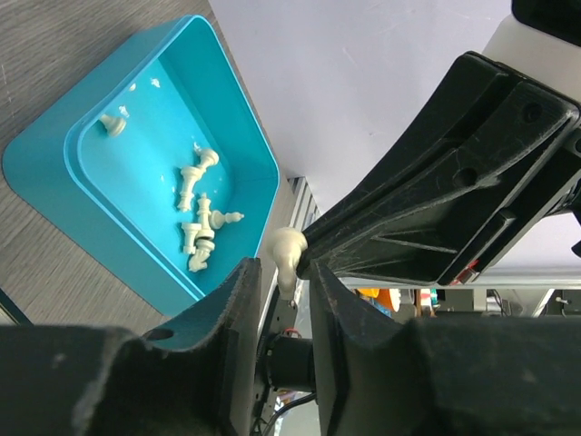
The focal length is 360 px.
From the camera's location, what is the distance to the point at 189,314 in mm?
85

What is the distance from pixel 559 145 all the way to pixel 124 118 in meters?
0.275

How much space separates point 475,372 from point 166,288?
251 mm

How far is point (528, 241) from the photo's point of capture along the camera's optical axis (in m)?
0.624

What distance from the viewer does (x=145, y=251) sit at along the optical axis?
0.219m

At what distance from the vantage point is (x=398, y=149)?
0.161 metres

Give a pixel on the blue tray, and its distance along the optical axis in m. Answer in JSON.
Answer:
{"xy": [146, 155], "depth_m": 0.292}

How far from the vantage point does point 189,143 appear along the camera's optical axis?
1.128 feet

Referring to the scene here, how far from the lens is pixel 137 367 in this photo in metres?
0.032

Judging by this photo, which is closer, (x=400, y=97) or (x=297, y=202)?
(x=400, y=97)

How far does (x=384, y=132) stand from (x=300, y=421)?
46.0cm

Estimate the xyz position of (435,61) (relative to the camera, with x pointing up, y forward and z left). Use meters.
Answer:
(0.199, 0.445, -0.181)

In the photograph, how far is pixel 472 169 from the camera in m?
0.144

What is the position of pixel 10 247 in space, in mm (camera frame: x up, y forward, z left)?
(-15, 196, 156)

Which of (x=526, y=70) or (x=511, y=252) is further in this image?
(x=511, y=252)

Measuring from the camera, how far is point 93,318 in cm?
24.0

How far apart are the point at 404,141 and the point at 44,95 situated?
0.217 metres

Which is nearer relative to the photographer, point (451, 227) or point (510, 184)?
point (510, 184)
